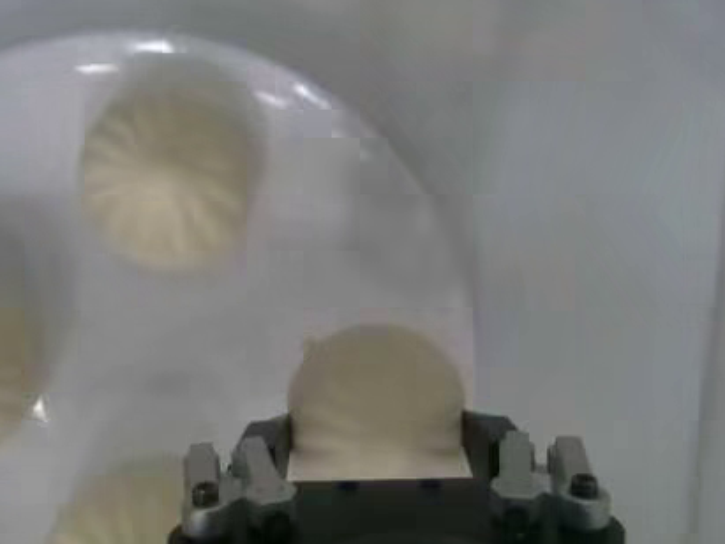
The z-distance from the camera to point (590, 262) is 37.3 cm.
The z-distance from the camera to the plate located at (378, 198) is 31.2 cm.
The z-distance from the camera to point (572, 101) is 37.1 cm.
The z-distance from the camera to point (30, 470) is 27.3 cm.
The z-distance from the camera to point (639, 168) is 38.6 cm.
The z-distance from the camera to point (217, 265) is 30.0 cm.
